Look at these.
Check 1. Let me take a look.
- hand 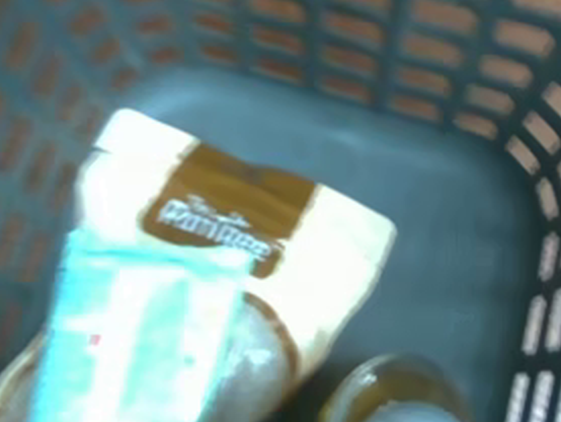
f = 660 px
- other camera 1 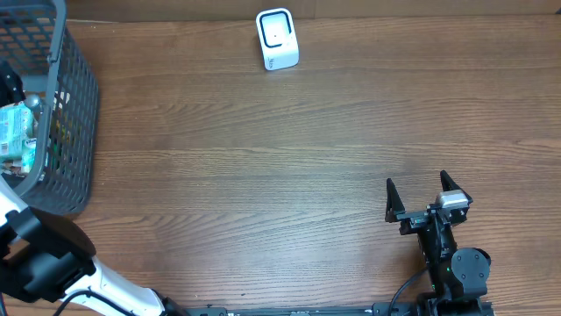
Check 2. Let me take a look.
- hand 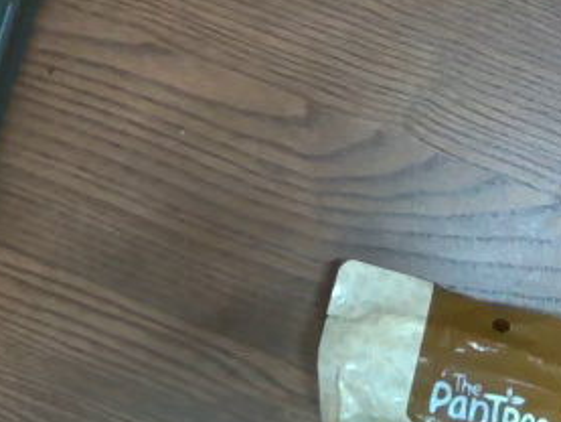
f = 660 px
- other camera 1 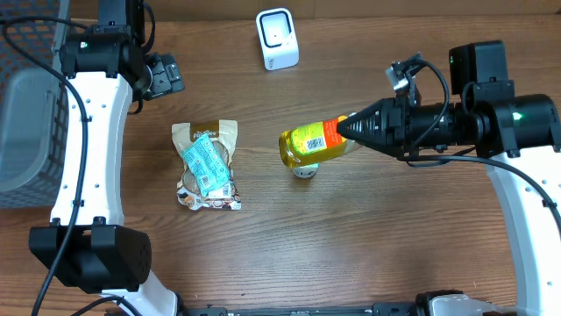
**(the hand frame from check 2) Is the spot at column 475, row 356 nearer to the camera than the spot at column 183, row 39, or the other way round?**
The spot at column 475, row 356 sits closer.

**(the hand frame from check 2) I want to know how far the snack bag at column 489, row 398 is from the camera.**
Roughly 27.1 centimeters.

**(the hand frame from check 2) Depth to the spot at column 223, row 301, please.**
Estimated at 32.4 centimeters.

